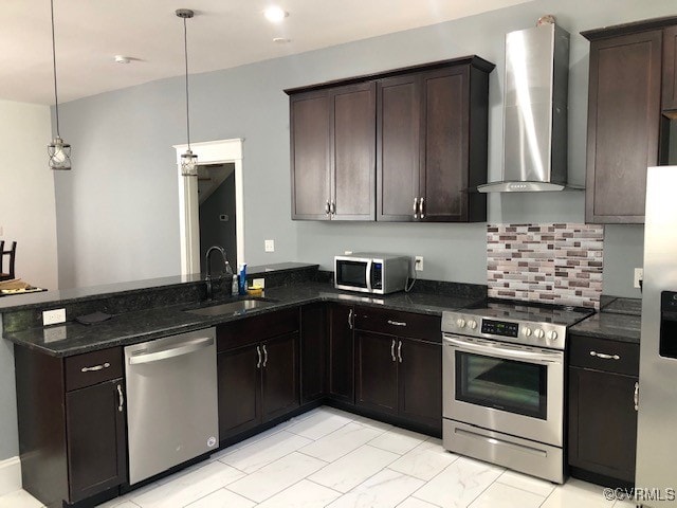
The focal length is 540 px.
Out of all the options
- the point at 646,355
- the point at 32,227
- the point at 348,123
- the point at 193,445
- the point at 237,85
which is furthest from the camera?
the point at 32,227

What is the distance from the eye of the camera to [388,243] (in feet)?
14.3

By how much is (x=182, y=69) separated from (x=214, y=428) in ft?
11.8

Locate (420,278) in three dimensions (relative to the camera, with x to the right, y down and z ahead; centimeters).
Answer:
(63, 19, 417)

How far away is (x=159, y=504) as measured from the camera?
9.28 ft

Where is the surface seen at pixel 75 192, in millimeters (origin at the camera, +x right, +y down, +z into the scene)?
(-3348, -788, 6930)

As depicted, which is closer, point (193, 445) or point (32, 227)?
point (193, 445)

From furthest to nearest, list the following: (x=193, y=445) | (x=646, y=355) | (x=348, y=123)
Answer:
1. (x=348, y=123)
2. (x=193, y=445)
3. (x=646, y=355)

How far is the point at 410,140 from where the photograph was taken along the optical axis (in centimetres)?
383

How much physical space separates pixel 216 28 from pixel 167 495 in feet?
10.5

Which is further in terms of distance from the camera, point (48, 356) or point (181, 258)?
point (181, 258)

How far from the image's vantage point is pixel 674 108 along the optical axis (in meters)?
2.79

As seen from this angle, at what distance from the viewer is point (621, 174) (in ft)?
9.75

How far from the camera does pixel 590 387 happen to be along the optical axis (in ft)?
9.43

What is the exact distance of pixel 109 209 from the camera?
646 centimetres

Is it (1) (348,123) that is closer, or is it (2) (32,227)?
(1) (348,123)

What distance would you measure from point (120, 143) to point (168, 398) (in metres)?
4.20

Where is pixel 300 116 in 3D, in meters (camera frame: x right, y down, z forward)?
(-0.31, -1.12, 4.43)

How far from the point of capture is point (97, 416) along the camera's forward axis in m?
2.69

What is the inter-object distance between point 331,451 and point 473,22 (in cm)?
305

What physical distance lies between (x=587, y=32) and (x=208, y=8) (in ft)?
7.77

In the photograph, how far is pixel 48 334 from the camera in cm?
279

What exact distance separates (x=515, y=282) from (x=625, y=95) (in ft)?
4.41
